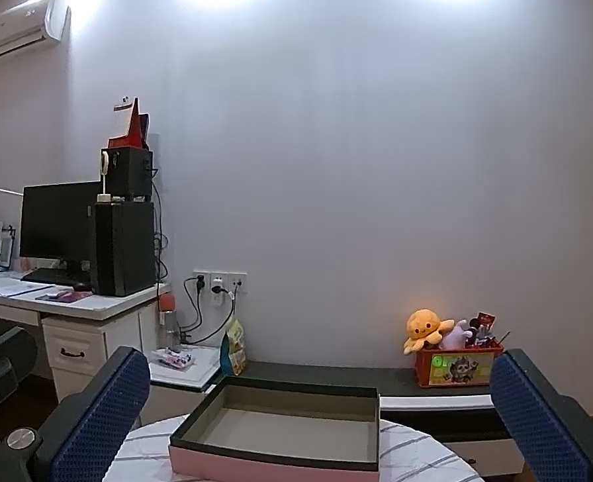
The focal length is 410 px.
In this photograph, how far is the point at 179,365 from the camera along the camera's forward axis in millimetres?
1492

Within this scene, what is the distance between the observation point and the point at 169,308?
163.6 cm

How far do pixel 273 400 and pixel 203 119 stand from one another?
4.438 feet

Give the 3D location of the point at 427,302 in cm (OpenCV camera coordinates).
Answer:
(53.5, 25.4, 159.7)

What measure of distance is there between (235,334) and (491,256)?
1.09 meters

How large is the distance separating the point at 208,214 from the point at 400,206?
2.612 ft

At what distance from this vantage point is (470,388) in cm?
136.3

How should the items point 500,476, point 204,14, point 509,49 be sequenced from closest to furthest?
1. point 500,476
2. point 509,49
3. point 204,14

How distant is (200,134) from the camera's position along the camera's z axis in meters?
1.70

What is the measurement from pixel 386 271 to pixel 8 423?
1983 mm

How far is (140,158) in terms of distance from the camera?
5.115ft

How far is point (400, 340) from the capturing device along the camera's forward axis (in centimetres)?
162.2

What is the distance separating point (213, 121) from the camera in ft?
5.55

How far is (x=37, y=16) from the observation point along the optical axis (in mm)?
1655

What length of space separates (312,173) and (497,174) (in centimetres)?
77.1

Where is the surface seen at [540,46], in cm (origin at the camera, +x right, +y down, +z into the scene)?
(109.6, -88.8, 145.6)

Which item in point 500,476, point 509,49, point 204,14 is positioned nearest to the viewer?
point 500,476

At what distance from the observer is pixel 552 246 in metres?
1.50

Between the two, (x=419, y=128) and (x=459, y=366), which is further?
(x=419, y=128)

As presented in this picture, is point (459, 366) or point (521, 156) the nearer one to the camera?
point (459, 366)

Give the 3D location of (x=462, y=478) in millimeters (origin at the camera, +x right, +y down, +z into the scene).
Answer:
(217, 319, 446)

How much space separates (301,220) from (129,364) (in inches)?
61.18
